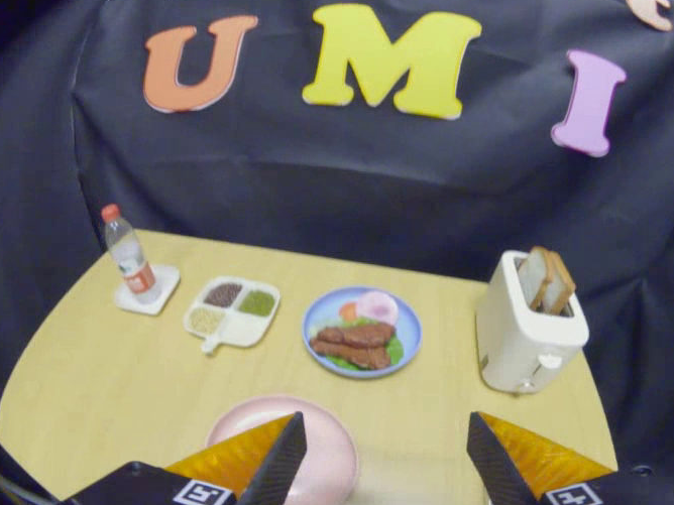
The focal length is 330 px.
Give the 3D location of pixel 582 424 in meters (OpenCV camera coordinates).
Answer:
(0.399, 0.331, 0.350)

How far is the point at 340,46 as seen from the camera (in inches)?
22.13

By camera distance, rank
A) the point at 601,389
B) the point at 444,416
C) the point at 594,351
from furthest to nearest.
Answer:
1. the point at 594,351
2. the point at 601,389
3. the point at 444,416

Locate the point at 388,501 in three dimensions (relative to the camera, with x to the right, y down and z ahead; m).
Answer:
(0.044, 0.352, 0.283)

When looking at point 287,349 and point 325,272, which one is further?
point 325,272

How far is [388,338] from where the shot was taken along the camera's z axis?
1.671 feet

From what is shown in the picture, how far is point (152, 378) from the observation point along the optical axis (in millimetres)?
433

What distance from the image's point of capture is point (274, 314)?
58.6 centimetres

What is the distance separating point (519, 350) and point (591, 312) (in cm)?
65.4

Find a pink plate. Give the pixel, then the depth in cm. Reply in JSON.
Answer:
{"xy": [325, 462], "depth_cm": 33.5}

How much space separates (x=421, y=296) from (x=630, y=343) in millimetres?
710

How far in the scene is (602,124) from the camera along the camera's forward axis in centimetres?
51.0

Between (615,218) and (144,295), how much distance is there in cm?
112.0

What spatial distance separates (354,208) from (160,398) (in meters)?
0.61

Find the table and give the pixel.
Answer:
(128,386)

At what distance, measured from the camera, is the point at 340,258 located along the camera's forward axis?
85.3 centimetres

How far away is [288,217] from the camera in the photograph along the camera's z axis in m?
0.81

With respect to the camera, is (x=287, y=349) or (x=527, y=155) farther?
(x=527, y=155)

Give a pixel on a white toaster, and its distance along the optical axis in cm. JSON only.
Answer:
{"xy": [527, 336], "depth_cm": 36.1}

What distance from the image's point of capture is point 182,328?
54.1 centimetres
